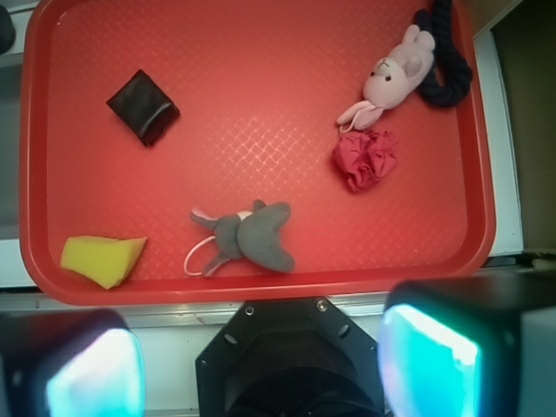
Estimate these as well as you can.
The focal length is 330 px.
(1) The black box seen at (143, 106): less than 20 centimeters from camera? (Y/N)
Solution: N
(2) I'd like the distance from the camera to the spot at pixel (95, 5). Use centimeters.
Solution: Roughly 29.1 centimeters.
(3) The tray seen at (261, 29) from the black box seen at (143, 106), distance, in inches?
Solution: About 5.0 inches apart.
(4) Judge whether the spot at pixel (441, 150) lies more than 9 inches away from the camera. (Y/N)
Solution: Y
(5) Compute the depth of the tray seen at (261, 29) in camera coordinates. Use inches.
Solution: It's 11.7 inches away.
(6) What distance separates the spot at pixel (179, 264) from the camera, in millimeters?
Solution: Estimated at 278 millimeters.
